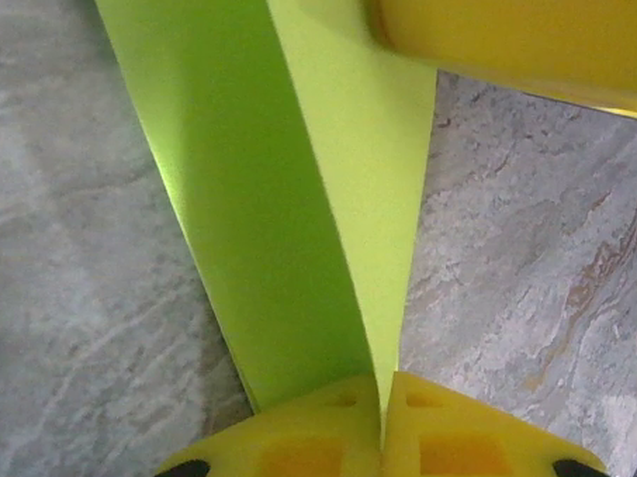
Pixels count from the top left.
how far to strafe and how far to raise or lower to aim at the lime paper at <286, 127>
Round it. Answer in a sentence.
In the wrist camera view, aligning the jaws with the lime paper at <286, 127> takes a move of 1cm to the left and 5cm up.

